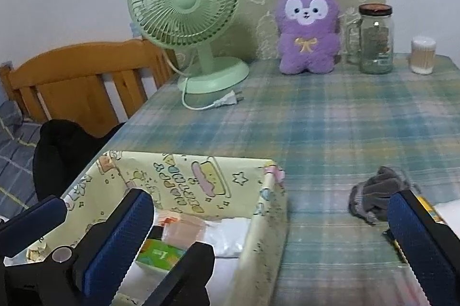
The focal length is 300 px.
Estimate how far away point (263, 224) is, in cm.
19.9
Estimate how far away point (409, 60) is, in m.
0.632
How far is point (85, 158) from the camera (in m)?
0.782
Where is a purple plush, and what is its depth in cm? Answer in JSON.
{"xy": [305, 15], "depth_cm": 59.1}
